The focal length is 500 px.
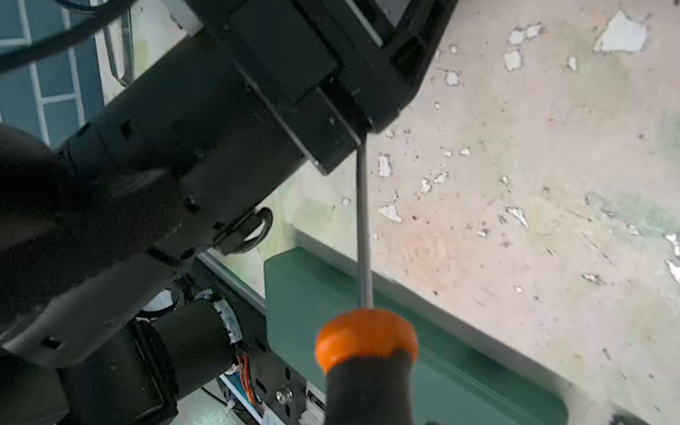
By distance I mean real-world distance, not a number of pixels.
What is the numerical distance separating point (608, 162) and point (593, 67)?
3.3 centimetres

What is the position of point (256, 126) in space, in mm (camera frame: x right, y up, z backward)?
(-24, 23, -145)

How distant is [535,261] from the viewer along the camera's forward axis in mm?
218

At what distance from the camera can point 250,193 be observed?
0.515 ft

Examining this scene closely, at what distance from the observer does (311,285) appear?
12.25 inches

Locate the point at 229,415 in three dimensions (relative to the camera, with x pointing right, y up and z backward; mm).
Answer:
(-105, -180, -514)

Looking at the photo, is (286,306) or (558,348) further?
(286,306)

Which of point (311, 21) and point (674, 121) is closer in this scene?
point (311, 21)

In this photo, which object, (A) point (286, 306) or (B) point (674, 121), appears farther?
(A) point (286, 306)

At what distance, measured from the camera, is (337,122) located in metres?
0.13

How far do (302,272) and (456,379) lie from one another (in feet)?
0.38

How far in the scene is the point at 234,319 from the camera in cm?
42.4

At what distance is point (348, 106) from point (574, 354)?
0.497 ft

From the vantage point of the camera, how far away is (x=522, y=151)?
0.21m

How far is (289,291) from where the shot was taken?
32.8 cm

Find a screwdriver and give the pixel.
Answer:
(366, 337)

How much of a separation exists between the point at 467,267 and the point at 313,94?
0.473 ft

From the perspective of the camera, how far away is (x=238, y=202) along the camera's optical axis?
0.16 metres
